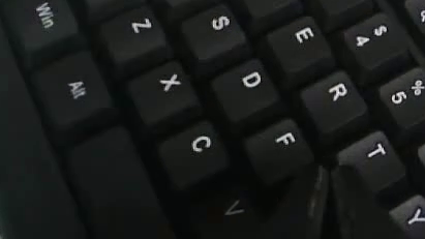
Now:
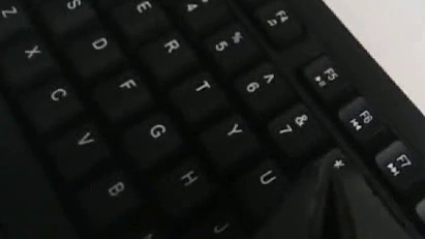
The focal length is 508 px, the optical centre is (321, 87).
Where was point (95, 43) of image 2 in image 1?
[246, 79]
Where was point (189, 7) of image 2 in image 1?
[360, 41]
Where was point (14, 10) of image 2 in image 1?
[148, 24]
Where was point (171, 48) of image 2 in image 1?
[338, 94]
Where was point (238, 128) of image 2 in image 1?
[422, 215]
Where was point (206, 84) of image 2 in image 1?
[381, 148]
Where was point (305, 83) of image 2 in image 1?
out of view
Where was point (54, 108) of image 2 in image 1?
[196, 160]
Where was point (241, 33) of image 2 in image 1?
[424, 83]
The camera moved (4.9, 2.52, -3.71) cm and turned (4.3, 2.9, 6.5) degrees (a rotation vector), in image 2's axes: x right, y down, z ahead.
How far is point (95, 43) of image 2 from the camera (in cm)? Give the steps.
In image 1: (246, 79)
Lens distortion: small
Corrected for the turn = (246, 79) rotated by (-4.3, -2.9, -6.5) degrees = (221, 127)
Disparity in x = 221 - 95 = 126 px
Pixels from centre = 221 - 321 = -100 px
Depth = (focal length × move right - pixels from centre × move ahead) / disparity = (508 × 4.9 - (-100) × (-3.71)) / 126 = (2489.2 - 371) / 126 = 2118.2 / 126 = 16.8 cm
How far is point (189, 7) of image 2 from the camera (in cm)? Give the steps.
In image 1: (360, 41)
Lens distortion: small
Corrected for the turn = (360, 41) rotated by (-4.3, -2.9, -6.5) degrees = (331, 77)
Disparity in x = 331 - 189 = 142 px
Pixels from centre = 331 - 321 = 10 px
Depth = (focal length × move right - pixels from centre × move ahead) / disparity = (508 × 4.9 - 10 × (-3.71)) / 142 = (2489.2 - (-37.1)) / 142 = 2526.3 / 142 = 17.8 cm
